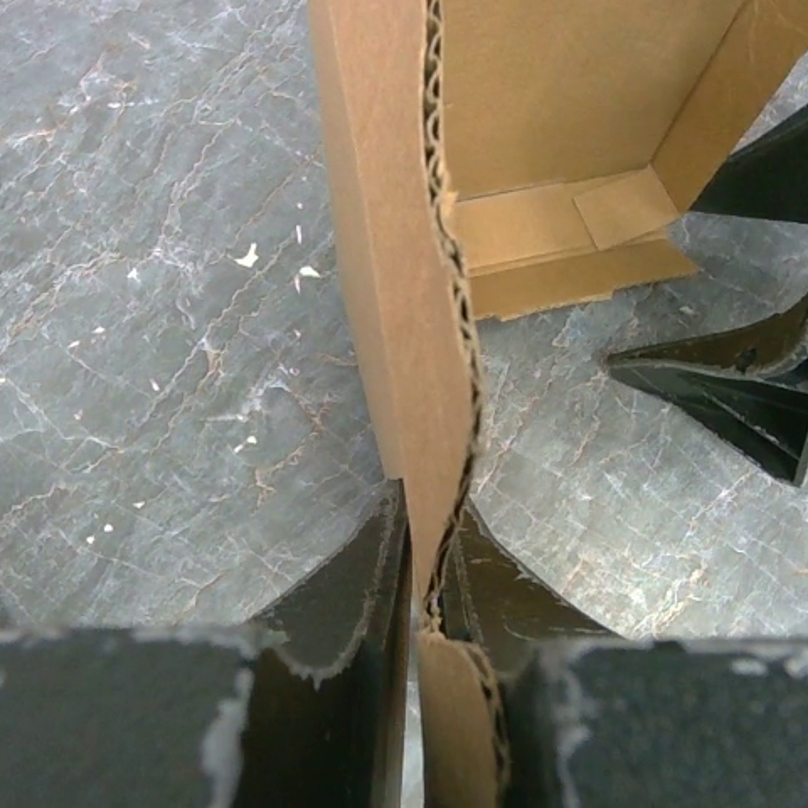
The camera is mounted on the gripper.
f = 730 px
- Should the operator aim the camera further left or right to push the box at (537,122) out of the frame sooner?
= left
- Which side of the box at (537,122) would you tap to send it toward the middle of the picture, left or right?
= right
